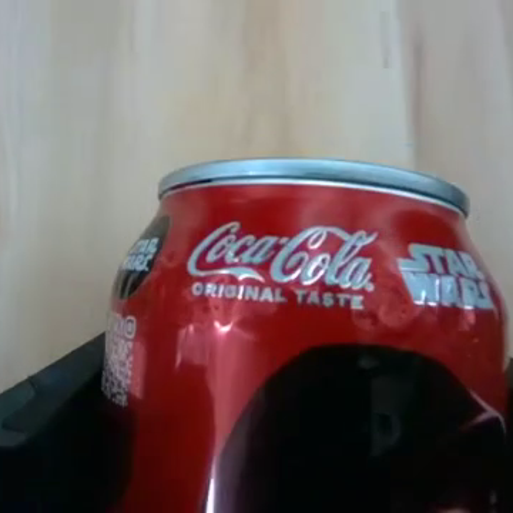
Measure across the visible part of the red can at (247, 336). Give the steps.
Actual span ~ 6.1 cm
Opposite edges: (107, 336), (503, 336)
Apparent span = 503 - 107 = 396 px
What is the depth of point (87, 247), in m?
0.14
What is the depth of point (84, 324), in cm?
14.2
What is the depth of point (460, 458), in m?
0.06
